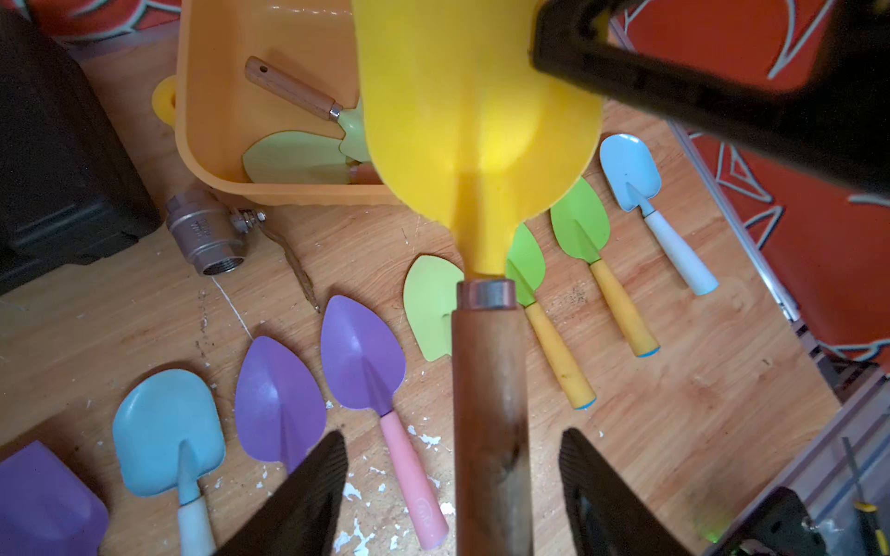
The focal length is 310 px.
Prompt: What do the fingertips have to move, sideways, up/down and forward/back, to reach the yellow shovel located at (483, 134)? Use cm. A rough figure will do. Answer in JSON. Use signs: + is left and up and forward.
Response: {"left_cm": -1, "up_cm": 8, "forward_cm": 5}

